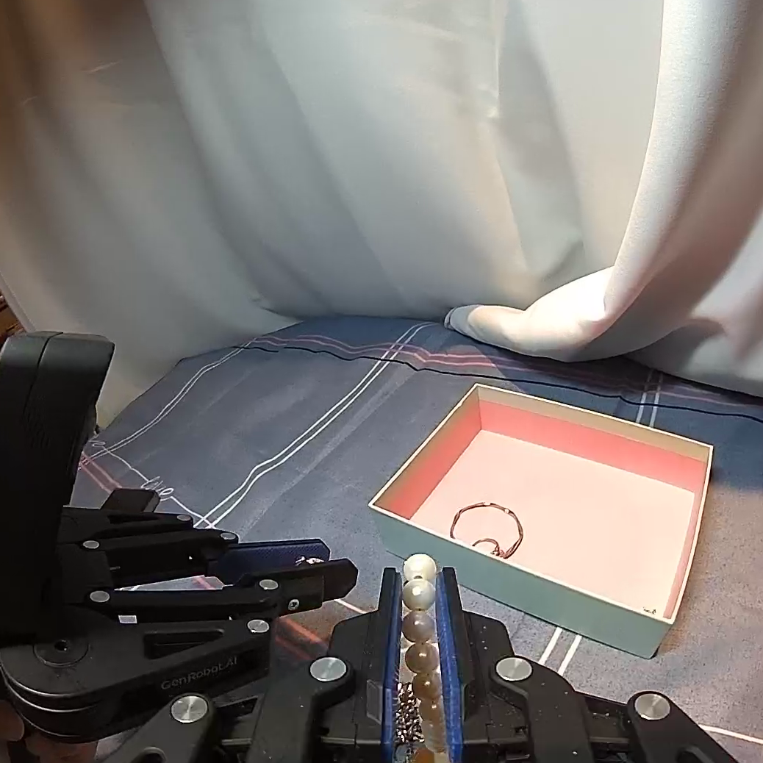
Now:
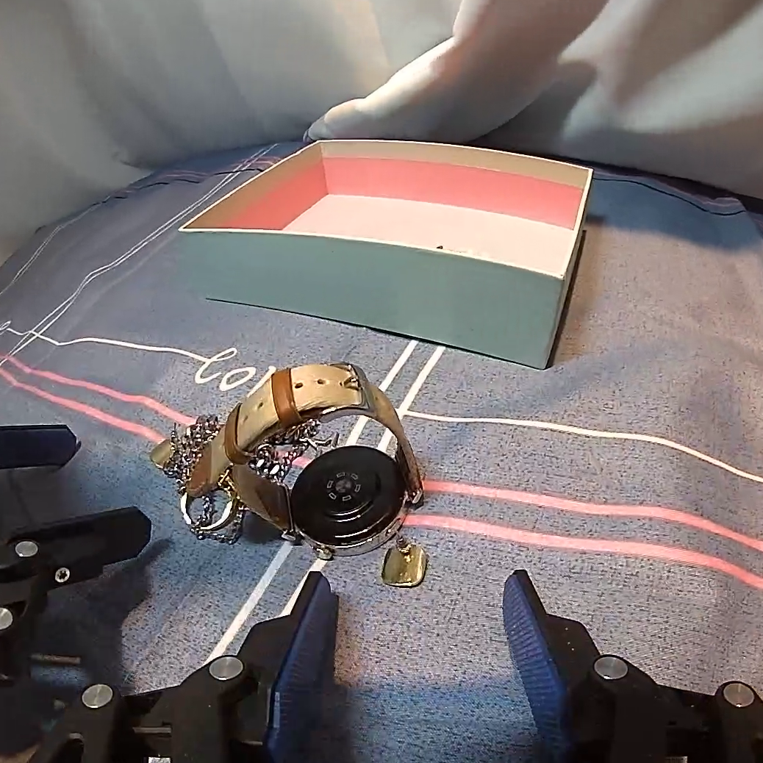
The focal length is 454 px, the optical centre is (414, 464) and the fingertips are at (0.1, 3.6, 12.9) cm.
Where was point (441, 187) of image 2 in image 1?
[583, 444]
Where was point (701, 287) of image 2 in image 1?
out of view
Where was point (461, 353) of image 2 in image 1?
[592, 644]
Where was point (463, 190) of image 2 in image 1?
[602, 450]
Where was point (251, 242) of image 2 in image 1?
[434, 540]
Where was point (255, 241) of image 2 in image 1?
[438, 541]
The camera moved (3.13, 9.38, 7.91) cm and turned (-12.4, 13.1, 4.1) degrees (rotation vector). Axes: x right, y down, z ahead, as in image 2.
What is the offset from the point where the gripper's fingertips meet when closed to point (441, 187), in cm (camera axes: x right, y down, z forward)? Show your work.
Match in image 1: (583, 444)
Lens distortion: too large to triangulate
Estimated depth ≈ 26.9 cm
Right of the camera ≈ 1.8 cm
Down from the camera ≈ -19.0 cm
Offset = (right, down, depth) − fingertips = (1.8, -19.0, 26.9) − (0.1, 3.6, 12.9) = (1.7, -22.6, 14.0) cm
Would the fingertips close on that exact spot? no
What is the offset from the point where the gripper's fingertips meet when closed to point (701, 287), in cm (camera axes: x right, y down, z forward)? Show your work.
Match in image 1: out of view, so can't triangulate
Estimated depth ≈ 20.8 cm
Right of the camera ≈ 16.5 cm
Down from the camera ≈ -10.2 cm
Offset = (right, down, depth) − fingertips = (16.5, -10.2, 20.8) − (0.1, 3.6, 12.9) = (16.4, -13.8, 7.9) cm
Would the fingertips close on that exact spot? no
